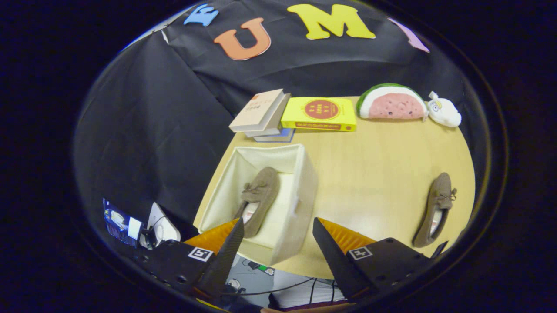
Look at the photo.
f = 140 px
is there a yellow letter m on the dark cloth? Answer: yes, there is
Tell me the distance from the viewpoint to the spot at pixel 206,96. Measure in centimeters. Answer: 78.6 centimetres
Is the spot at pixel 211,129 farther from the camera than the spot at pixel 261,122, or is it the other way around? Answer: the spot at pixel 211,129
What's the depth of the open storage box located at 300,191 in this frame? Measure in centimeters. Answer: 24.1 centimetres
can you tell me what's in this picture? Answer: a gripper with two jaws is over a light wooden table holding a cream box with a brown shoe in it, another brown shoe, some books, a watermelon-shaped plush and a small white object, with colorful letters on dark cloth behind.
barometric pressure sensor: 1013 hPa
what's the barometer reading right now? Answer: 1013 hPa
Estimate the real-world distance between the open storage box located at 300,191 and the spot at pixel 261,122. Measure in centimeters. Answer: 33.9 centimetres
